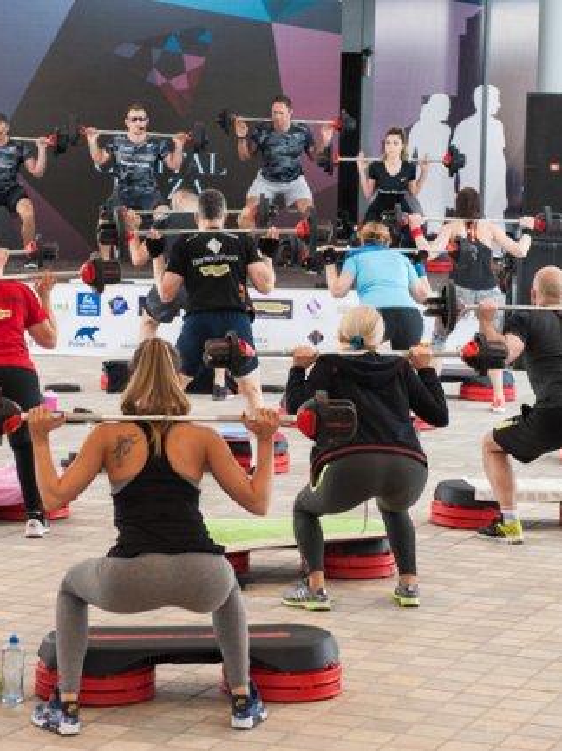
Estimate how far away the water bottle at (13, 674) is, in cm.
703.1
